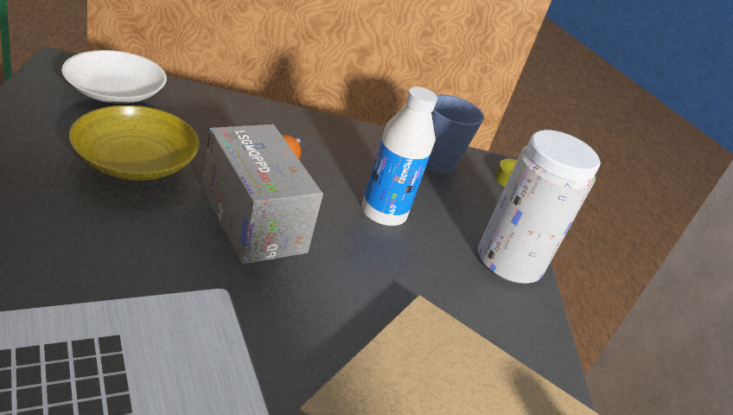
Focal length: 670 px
Operator: Which of the spot at pixel (x=178, y=245) and the cup at pixel (x=452, y=131) is the camera farther from? Tell me briefly.
Robot: The cup at pixel (x=452, y=131) is further.
Operator: How far from the camera would you say the box at pixel (x=260, y=192) is? Tell me briefly.
Robot: I'd say 61.1 centimeters.
Operator: Give me the range from the camera to the spot at pixel (x=453, y=75). Tell me briefly.
Robot: Its depth is about 108.4 centimeters.
Operator: From where the camera sits, does the spot at pixel (x=178, y=311) lie nearer than the bottle at pixel (x=401, y=160)?
Robot: yes
Operator: How far is the spot at pixel (x=372, y=220) from where the picture was taken? Tell me briefly.
Robot: It's about 75.0 centimeters away.
Operator: Which is closer to where the photo was taken from, the spot at pixel (x=430, y=118) or the spot at pixel (x=344, y=174)? Tell me briefly.
Robot: the spot at pixel (x=430, y=118)
Operator: How far back from the lens is the jar at pixel (x=538, y=206)? Tell me briefly.
Robot: Close to 66.1 centimeters.
